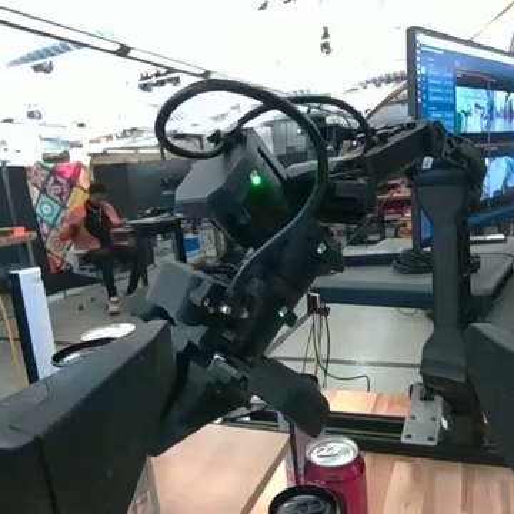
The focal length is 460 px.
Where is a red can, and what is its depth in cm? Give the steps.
Location: (336, 466)
Edge pixels: (304, 474), (364, 474)
Apparent size = 364 - 304 = 60 px
True size ≈ 6.0 cm
Depth = focal length * true size / apparent size = 460 * 6.0 / 60 = 46.0 cm
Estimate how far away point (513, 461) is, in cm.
8.9
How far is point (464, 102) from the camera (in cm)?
101.9
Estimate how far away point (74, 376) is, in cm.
7.6
